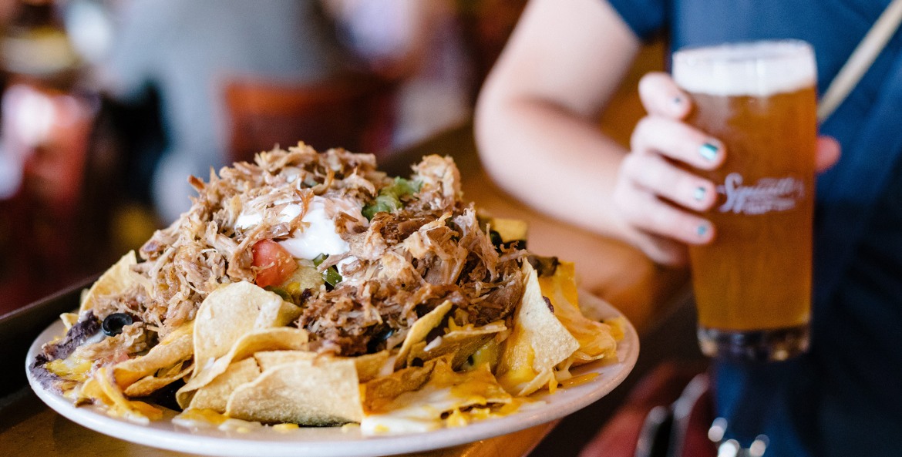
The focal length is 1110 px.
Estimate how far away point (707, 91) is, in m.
0.552
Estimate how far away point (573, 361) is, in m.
0.485
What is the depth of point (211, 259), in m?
0.491
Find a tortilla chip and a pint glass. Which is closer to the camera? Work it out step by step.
Tortilla chip: at (435, 400), depth ~ 44.7 cm
Pint glass: at (754, 195), depth ~ 55.8 cm
Depths: 44.7 < 55.8
Closer to the camera: tortilla chip
